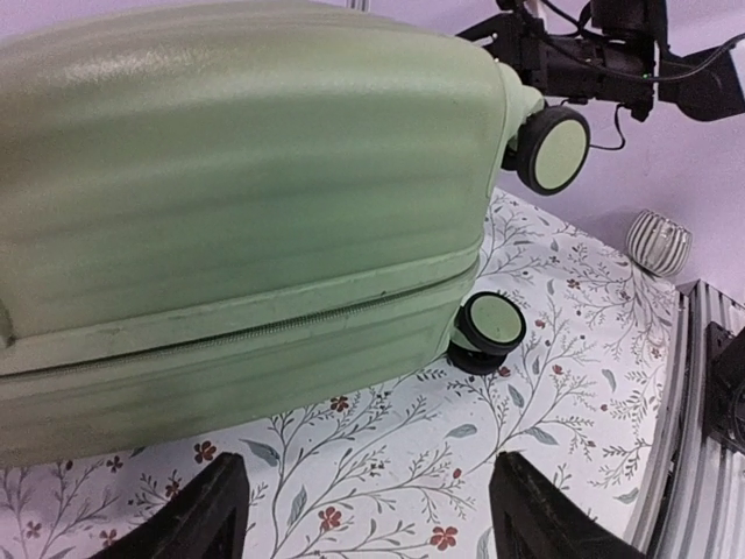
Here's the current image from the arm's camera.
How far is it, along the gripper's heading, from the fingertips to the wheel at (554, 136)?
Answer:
14.5 centimetres
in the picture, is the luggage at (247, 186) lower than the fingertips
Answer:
no
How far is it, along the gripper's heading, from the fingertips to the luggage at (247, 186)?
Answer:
7.3 centimetres
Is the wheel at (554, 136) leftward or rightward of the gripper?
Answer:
right
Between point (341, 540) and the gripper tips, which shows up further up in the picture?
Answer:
the gripper tips
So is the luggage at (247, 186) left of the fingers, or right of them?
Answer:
left
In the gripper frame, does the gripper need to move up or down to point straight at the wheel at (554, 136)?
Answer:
up
